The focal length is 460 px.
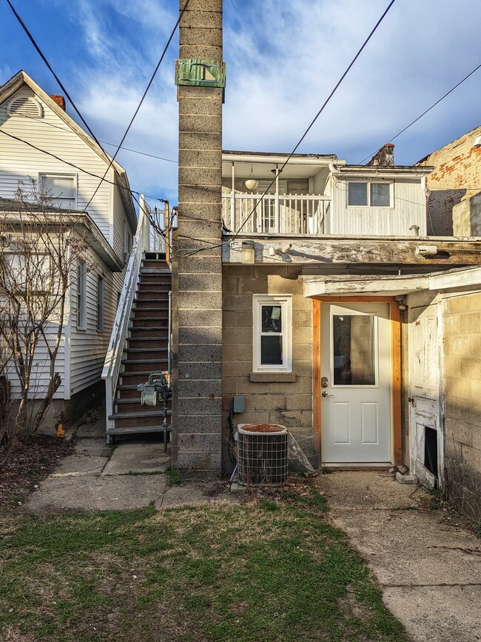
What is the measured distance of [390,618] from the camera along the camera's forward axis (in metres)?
2.93

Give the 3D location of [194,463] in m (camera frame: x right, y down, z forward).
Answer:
(-0.57, 1.75, 5.62)

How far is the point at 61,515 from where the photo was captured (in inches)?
182

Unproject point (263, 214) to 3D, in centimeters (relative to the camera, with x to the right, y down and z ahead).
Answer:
(57, -270, 1159)

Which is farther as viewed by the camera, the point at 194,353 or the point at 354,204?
the point at 354,204

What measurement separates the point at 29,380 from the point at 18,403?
0.92 meters

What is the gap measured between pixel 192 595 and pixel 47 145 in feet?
41.1

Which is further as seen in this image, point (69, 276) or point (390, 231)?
point (390, 231)

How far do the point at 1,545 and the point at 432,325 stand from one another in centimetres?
496

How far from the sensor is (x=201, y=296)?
223 inches

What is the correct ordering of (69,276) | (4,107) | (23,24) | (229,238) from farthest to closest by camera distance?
(4,107)
(69,276)
(229,238)
(23,24)

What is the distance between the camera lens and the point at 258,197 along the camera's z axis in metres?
10.5

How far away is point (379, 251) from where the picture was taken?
598 centimetres

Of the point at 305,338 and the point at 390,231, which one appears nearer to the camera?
the point at 305,338

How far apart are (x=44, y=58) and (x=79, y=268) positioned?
4875 millimetres

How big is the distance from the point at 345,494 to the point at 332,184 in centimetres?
1062

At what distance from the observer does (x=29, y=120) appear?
1255cm

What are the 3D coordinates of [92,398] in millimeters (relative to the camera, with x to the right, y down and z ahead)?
(-3474, 1819, 10719)

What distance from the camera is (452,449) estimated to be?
492 centimetres

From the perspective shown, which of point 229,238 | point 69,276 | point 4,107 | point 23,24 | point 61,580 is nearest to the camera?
point 61,580

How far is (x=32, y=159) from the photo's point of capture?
1247 cm

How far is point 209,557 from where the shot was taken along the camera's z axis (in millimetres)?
3746

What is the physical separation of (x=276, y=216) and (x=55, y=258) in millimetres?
4015
